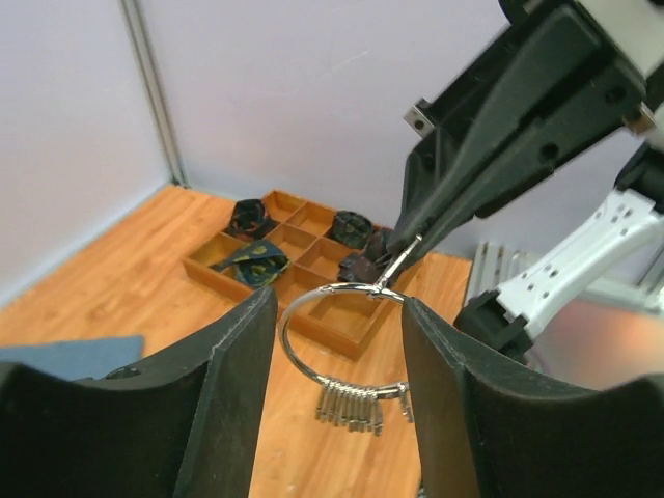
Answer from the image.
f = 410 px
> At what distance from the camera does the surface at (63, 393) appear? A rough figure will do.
4 centimetres from the camera.
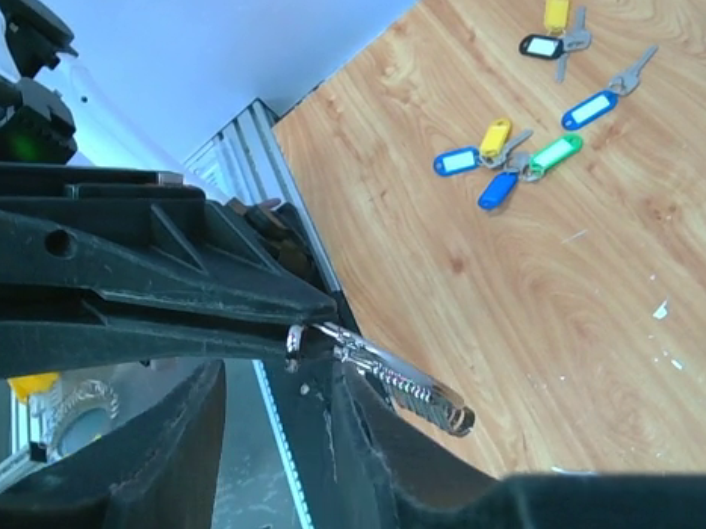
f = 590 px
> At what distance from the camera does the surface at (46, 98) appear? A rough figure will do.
30 centimetres from the camera.
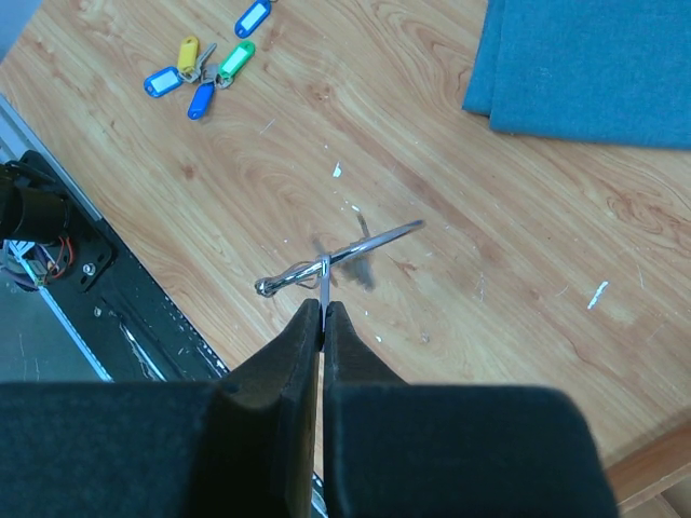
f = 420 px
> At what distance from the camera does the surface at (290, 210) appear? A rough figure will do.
43 centimetres from the camera.
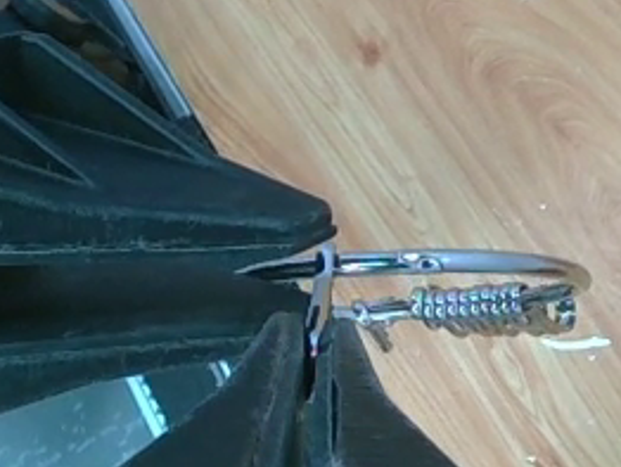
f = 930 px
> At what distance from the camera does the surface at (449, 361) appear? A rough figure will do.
49 centimetres from the camera.
